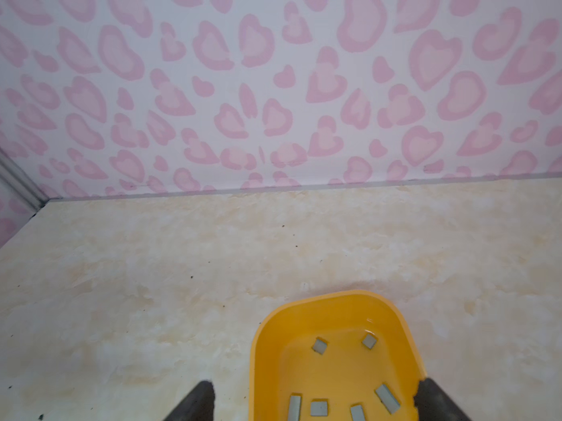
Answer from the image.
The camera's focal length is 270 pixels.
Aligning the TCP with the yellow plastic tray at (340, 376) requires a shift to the right.
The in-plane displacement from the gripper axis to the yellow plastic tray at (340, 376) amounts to 1.4 inches right and 7.3 inches down.
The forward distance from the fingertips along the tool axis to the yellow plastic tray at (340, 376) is 6.0 inches.
